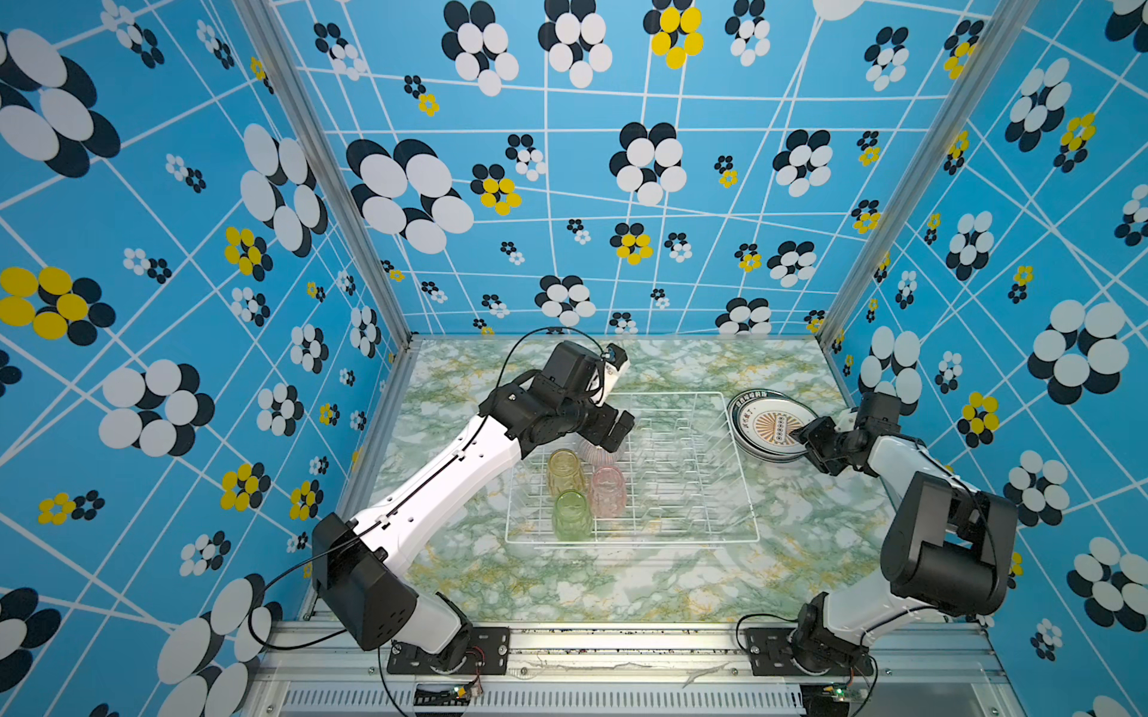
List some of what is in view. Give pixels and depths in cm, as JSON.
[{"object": "yellow drinking glass", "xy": [565, 472], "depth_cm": 84.3}, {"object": "green drinking glass", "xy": [573, 521], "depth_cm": 79.1}, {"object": "pink drinking glass", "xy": [608, 491], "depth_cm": 82.9}]
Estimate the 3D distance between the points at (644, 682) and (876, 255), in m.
1.017
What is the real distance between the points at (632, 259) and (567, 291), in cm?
19.1
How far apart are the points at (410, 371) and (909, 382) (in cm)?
118.2
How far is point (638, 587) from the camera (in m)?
0.825
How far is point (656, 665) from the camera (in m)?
0.740
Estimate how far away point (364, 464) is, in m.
1.037
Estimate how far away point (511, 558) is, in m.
0.853
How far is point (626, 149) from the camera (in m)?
0.883
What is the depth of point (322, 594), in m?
0.447
